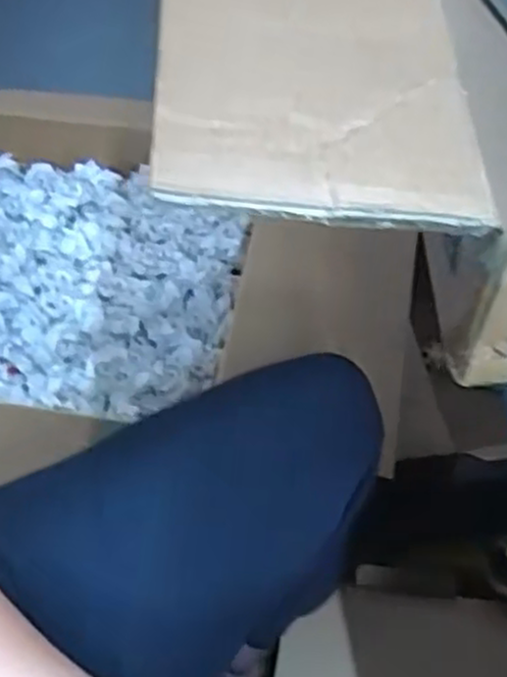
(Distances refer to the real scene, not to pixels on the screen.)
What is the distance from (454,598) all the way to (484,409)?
0.34 m

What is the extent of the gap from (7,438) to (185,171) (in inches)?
22.44

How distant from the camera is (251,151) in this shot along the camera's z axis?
263 millimetres

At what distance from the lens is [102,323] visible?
0.90 metres

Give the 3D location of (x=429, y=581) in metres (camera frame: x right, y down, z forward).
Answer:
(0.203, 0.281, 0.872)

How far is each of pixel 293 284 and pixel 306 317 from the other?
0.135 feet

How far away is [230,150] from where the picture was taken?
10.34 inches

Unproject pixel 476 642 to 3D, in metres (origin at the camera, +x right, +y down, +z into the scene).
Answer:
(0.248, 0.338, 0.835)

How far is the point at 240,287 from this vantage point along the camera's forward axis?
895 mm

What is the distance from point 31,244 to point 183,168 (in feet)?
2.57

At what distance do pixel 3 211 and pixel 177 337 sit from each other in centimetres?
33.1

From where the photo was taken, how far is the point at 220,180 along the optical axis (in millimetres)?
255

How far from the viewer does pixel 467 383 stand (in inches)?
13.66

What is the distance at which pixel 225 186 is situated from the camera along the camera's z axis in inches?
10.03

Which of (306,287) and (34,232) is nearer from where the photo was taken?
(306,287)

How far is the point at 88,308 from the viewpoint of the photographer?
36.20 inches

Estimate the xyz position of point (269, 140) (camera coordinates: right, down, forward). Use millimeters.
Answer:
(6, -68, 266)

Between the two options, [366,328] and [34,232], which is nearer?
[366,328]

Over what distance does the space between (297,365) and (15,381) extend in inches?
17.12

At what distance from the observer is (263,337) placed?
0.90 m
